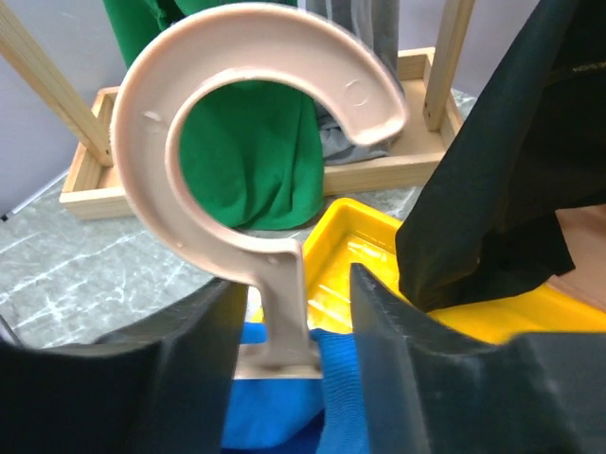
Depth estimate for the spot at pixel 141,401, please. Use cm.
6.0 cm.
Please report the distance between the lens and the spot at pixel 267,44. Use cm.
10.0 cm.
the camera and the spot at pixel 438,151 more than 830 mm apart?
No.
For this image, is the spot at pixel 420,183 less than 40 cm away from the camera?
No.
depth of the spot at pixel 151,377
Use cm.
6.2 cm.
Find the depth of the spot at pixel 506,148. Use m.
0.223 m.
